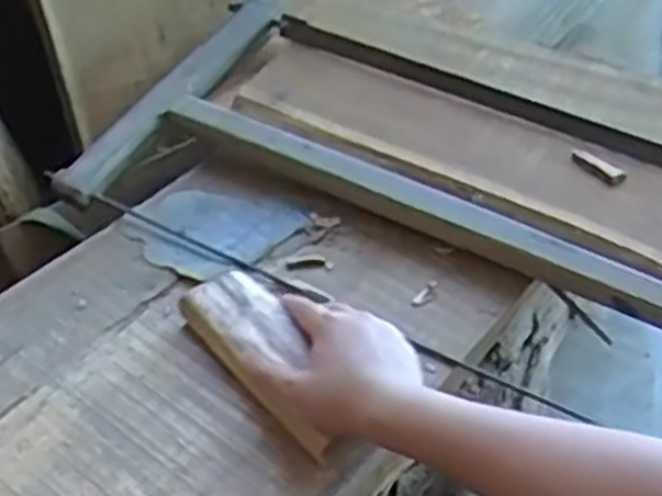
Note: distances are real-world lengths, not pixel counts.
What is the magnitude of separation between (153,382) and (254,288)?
100mm

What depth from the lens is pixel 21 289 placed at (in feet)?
2.303

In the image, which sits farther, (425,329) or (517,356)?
(517,356)

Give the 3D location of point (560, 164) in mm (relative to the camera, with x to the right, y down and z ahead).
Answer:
(197, -71, 742)

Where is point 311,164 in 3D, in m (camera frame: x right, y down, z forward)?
(-0.015, -0.068, 0.737)

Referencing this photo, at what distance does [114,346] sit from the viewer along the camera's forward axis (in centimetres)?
65.3

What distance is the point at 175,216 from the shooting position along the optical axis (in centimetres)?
74.6

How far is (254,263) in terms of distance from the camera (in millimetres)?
713

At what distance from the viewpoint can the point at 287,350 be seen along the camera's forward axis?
0.607 metres

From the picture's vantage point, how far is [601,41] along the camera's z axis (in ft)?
3.863

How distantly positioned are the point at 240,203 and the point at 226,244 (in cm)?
5.0

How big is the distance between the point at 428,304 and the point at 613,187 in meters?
0.191

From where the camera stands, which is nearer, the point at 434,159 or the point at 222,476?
the point at 222,476

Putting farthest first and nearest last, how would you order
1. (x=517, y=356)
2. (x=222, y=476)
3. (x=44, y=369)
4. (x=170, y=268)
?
1. (x=517, y=356)
2. (x=170, y=268)
3. (x=44, y=369)
4. (x=222, y=476)

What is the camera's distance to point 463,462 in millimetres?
475

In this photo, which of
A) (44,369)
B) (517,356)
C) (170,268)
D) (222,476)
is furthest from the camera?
(517,356)

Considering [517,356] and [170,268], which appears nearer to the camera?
[170,268]

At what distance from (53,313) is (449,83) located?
1.290 ft

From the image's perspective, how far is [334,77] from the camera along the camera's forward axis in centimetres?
82.7

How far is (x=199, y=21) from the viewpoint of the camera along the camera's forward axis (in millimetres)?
915

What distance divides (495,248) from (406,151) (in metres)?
0.121

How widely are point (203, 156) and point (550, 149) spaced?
30.9 centimetres

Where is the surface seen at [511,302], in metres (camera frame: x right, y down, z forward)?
(0.141, 0.043, 0.672)
